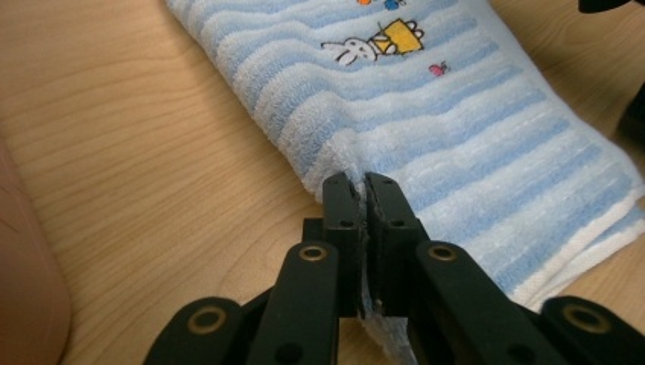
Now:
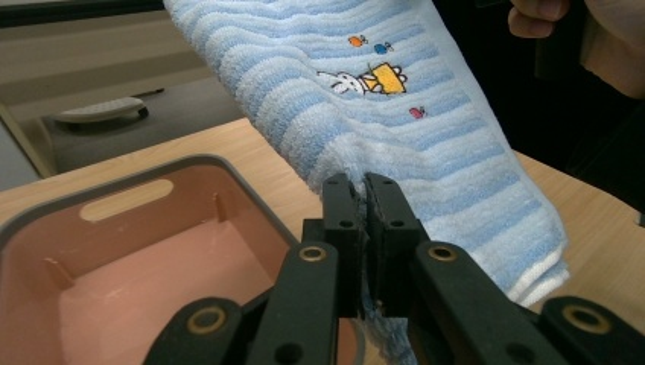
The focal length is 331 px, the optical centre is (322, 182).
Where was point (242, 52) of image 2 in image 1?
moved
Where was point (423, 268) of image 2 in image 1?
on the gripper
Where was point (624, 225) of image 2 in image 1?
out of view
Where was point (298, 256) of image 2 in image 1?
on the gripper
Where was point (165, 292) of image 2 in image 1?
out of view
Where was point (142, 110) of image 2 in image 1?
out of view
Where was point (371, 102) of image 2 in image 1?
moved
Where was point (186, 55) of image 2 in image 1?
out of view
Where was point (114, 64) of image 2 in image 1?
out of view
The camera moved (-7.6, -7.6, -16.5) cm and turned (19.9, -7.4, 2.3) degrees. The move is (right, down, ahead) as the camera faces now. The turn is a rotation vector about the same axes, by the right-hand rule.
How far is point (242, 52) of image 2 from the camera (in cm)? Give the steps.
In image 1: it moved, so can't triangulate
Estimated depth ≈ 14.9 cm
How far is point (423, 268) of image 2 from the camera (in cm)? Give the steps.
In image 1: it moves with the camera, so can't triangulate
Estimated depth ≈ 6.7 cm
